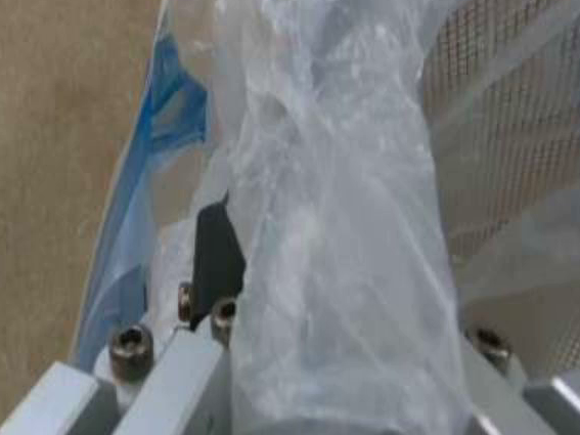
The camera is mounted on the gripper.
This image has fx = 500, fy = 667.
How far away does pixel (4,232) sit from the point where this was shot?
Answer: Roughly 43.1 cm.
Distance of pixel (1,80) from the lens?
Answer: Roughly 47.3 cm.
What's the depth to pixel (68,96)?
Answer: Roughly 48.3 cm.
